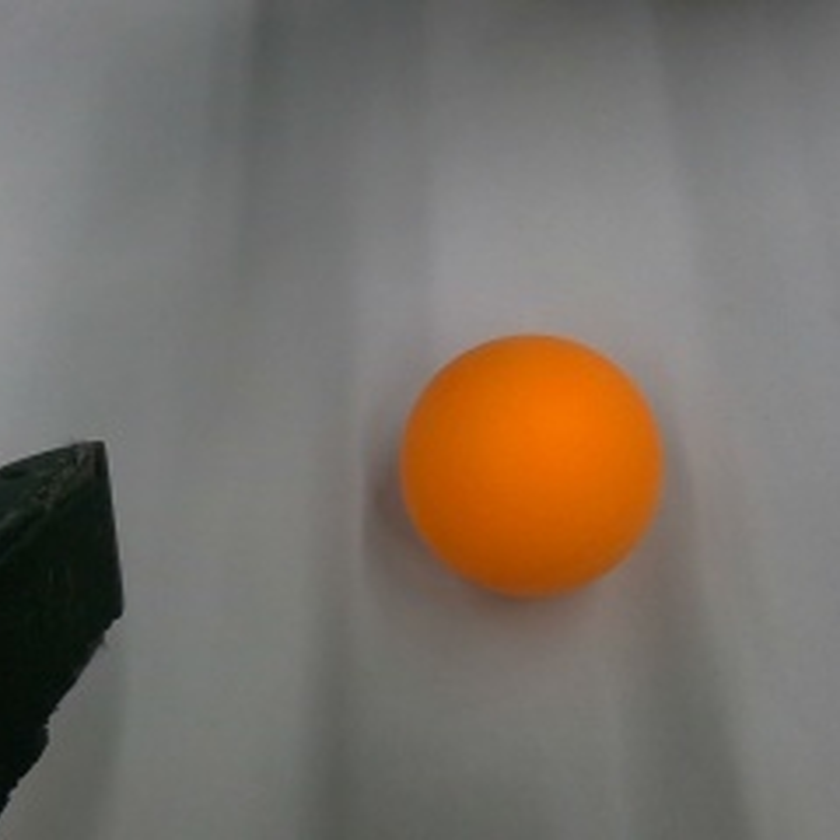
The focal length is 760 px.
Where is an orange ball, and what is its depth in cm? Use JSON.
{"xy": [530, 460], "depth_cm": 10.4}
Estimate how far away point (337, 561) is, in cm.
13.6
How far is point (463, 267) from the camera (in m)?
0.15
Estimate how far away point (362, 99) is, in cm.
17.1
